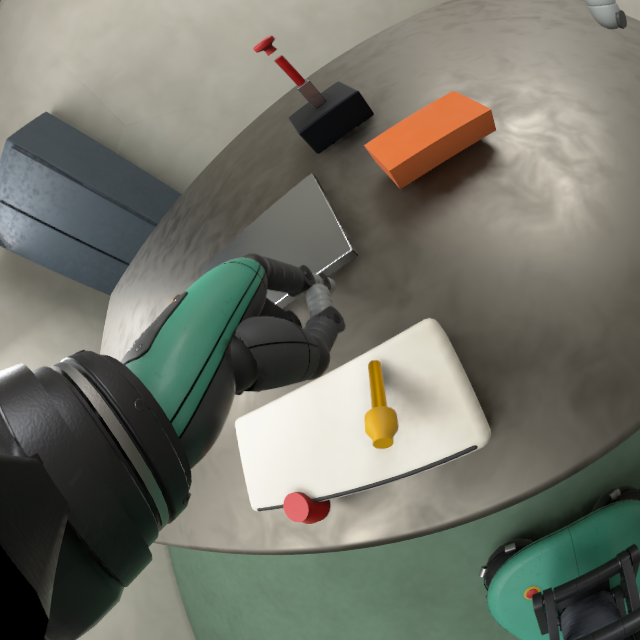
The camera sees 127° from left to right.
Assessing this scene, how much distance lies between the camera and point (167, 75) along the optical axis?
50.73 inches

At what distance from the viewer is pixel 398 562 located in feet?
2.662

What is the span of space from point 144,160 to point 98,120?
21.51 inches

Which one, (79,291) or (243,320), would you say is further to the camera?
(79,291)

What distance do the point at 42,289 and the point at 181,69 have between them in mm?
2179

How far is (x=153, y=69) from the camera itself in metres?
1.208

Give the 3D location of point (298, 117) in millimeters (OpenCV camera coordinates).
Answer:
(-37, -348, 410)

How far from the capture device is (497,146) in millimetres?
241

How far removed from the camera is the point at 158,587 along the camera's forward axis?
1281 millimetres

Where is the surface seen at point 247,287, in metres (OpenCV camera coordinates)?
(-0.029, -0.013, 0.114)

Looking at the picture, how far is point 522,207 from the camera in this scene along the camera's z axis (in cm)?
21.1

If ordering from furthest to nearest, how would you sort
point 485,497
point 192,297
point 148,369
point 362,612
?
point 362,612, point 485,497, point 192,297, point 148,369

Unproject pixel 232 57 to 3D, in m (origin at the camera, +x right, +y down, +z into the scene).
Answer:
(-0.604, -1.811, 1.338)

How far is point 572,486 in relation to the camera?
575 mm

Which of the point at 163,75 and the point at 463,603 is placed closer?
the point at 463,603

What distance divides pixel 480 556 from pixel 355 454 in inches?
40.39

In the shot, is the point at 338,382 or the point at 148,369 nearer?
the point at 148,369

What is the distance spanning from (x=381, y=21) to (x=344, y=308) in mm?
2425

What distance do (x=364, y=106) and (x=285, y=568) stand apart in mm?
1727

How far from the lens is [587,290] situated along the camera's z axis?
0.159 m

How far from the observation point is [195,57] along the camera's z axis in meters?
1.252

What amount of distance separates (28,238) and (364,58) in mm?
2338

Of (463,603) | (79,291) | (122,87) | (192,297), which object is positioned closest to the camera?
(192,297)
